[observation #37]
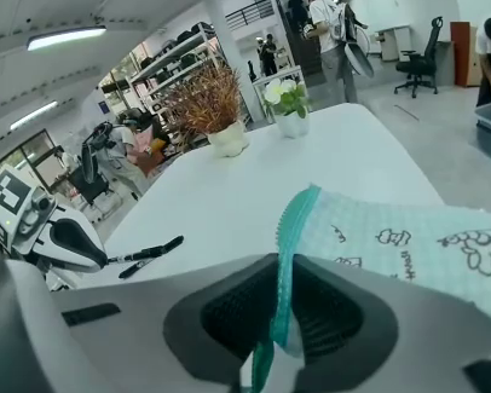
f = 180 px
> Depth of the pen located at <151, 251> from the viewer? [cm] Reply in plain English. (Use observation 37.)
Close to 32.9 centimetres.
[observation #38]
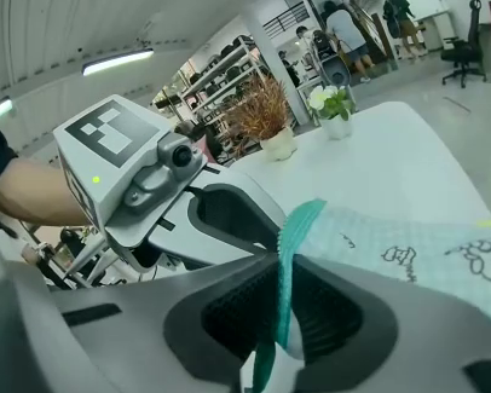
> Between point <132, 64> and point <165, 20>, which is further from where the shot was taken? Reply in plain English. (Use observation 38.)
That would be point <132, 64>.
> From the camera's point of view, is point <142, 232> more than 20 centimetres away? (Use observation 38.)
No.
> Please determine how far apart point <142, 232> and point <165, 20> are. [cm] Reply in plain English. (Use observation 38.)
About 365.1 centimetres, straight-line.
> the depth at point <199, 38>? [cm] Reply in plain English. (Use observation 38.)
Close to 302.9 centimetres.
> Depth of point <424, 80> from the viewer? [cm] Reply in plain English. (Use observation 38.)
I'd estimate 166.5 centimetres.
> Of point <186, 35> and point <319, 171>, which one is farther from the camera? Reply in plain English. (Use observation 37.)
Point <186, 35> is farther.
